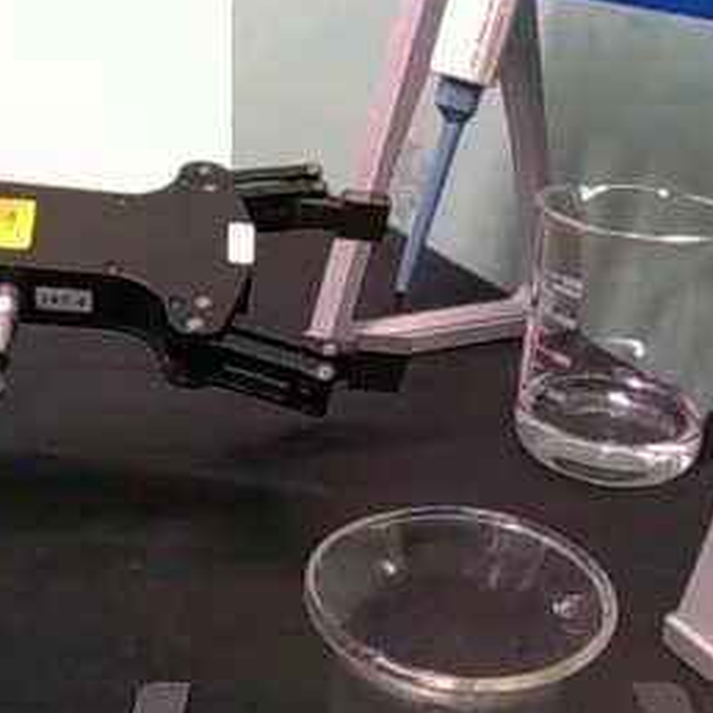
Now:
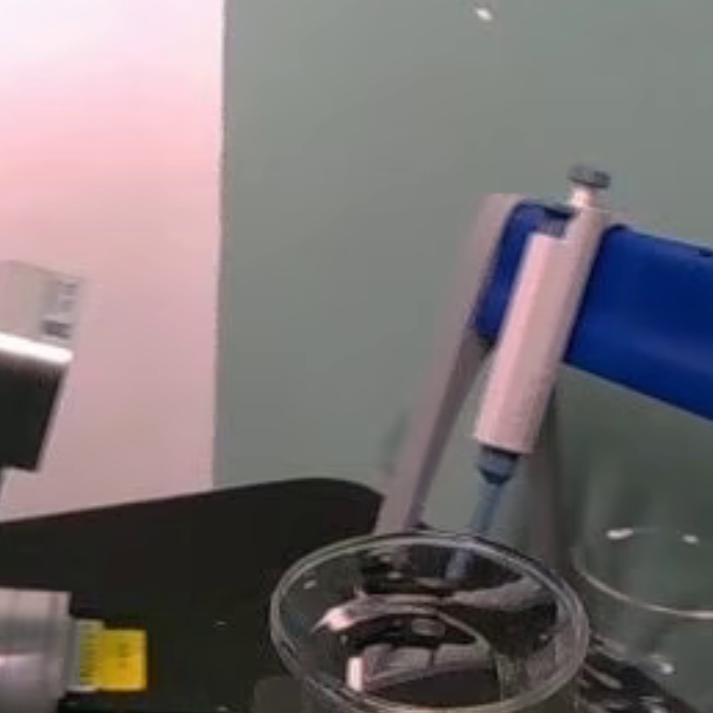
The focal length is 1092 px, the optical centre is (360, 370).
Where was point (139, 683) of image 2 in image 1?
[25, 242]
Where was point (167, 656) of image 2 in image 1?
[58, 224]
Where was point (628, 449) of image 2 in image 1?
[622, 123]
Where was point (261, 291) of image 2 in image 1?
[271, 22]
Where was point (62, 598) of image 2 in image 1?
out of view
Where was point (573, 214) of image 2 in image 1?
out of view
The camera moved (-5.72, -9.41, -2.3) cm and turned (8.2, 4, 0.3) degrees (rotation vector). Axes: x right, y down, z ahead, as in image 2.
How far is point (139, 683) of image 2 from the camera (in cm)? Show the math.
Match in image 1: (25, 242)
Lens distortion: small
Corrected for the turn = (25, 242) rotated by (-8.2, -4, -0.3) degrees = (-58, 400)
Parallax in y = 400 - 683 = -283 px
Pixels from centre = 400 - 370 = 30 px
Depth = (focal length * move down - pixels from centre * move ahead) / parallax = (1092 * (-9.41) - 30 * (-2.3)) / (-283) = (-10275.72 - (-69)) / (-283) = -10206.72 / (-283) = 36.1 cm
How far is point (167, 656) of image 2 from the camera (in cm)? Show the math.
Match in image 1: (58, 224)
Lens distortion: small
Corrected for the turn = (58, 224) rotated by (-8.2, -4, -0.3) degrees = (-23, 382)
Parallax in y = 382 - 656 = -274 px
Pixels from centre = 382 - 370 = 12 px
Depth = (focal length * move down - pixels from centre * move ahead) / parallax = (1092 * (-9.41) - 12 * (-2.3)) / (-274) = (-10275.72 - (-27.6)) / (-274) = -10248.12 / (-274) = 37.4 cm
